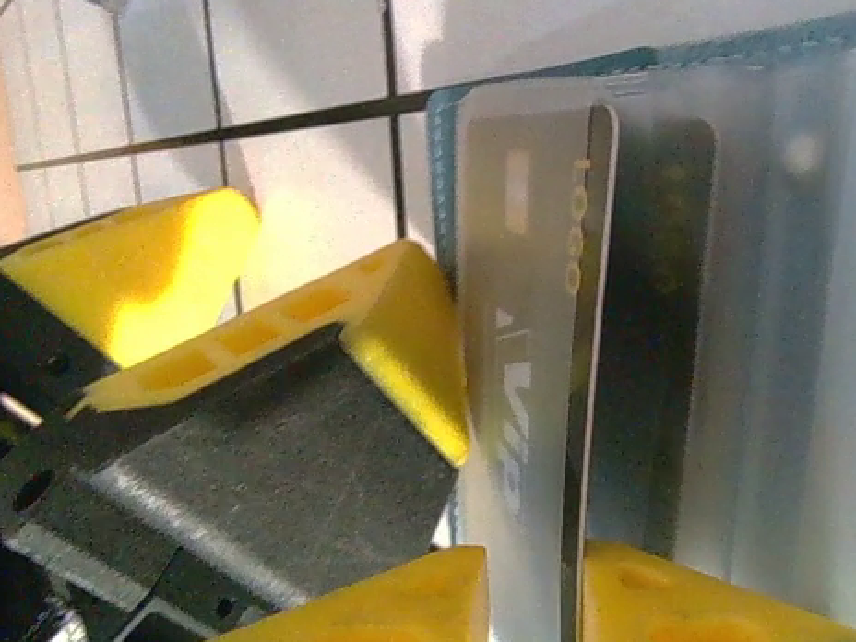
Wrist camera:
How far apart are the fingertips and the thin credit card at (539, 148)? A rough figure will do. 6 centimeters
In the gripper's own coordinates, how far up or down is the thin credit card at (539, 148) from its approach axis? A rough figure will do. 5 centimeters up
